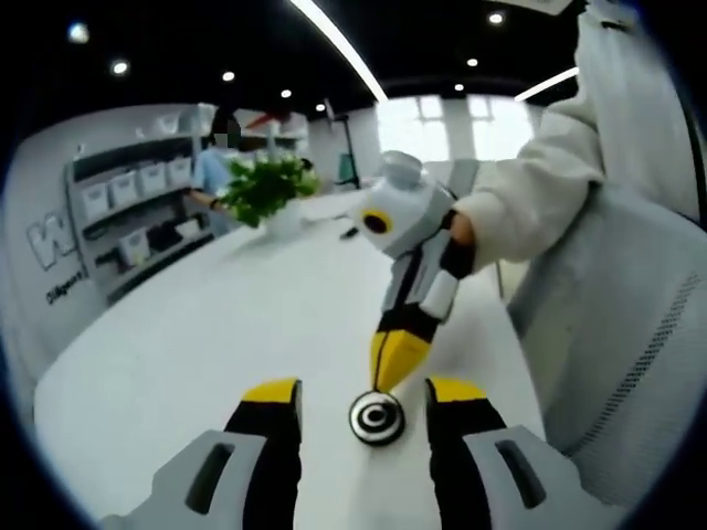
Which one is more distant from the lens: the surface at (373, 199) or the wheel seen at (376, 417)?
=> The more distant is the surface at (373, 199).
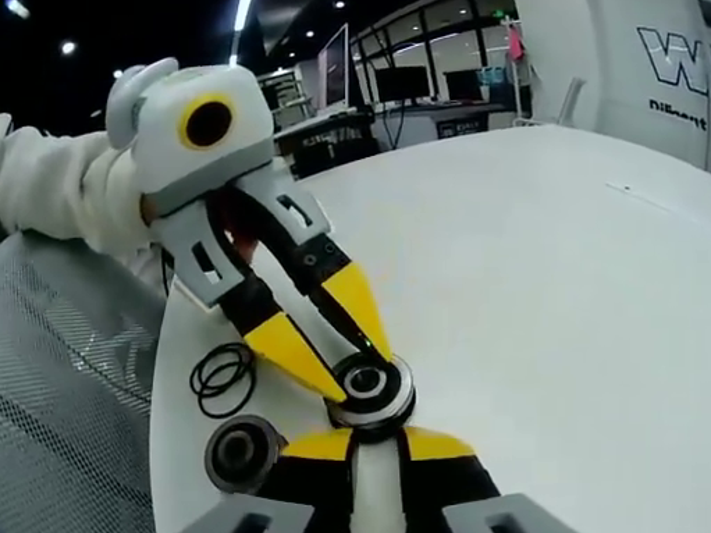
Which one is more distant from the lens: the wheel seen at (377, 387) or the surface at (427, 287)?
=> The more distant is the surface at (427, 287).
